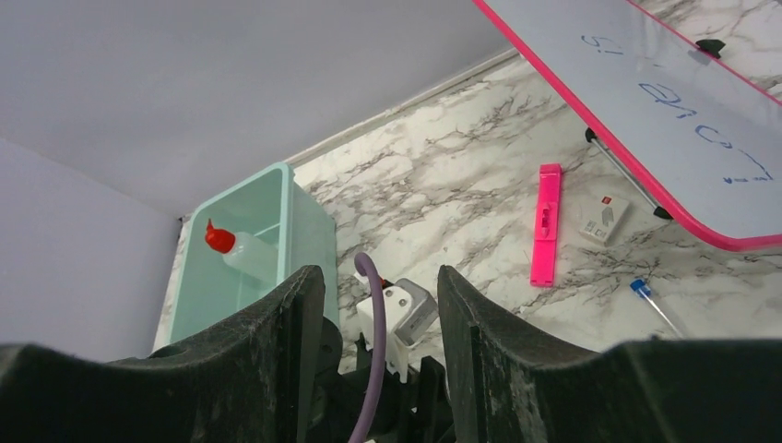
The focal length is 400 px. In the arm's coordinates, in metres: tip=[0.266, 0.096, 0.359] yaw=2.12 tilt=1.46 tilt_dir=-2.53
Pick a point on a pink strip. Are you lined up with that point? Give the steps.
Pink strip: pixel (547, 214)
Spot straight below the gripper: (564, 403)
Offset right in the image ≈ 0.030 m (measured in the arm's xy plane; from this camera angle, the point appears left of the landing spot)
Offset up in the image ≈ 0.207 m
Image right, in the arm's axes = (cos(yaw), sin(yaw)) = (cos(2.12), sin(2.12)) = (-0.522, 0.853)
Image up, in the arm's axes = (-sin(yaw), cos(yaw)) = (-0.853, -0.522)
Move = offset right · image right + offset up · image up = 0.030 · (-0.522, 0.853) + 0.207 · (-0.853, -0.522) = (-0.192, -0.082) m
Goal = tip + move = (0.266, 0.096) + (-0.192, -0.082) = (0.074, 0.014) m
Distance to move = √((-0.192)² + (-0.082)²) = 0.209 m
Lined up (within 0.02 m)? 0.209 ≥ 0.02, so no
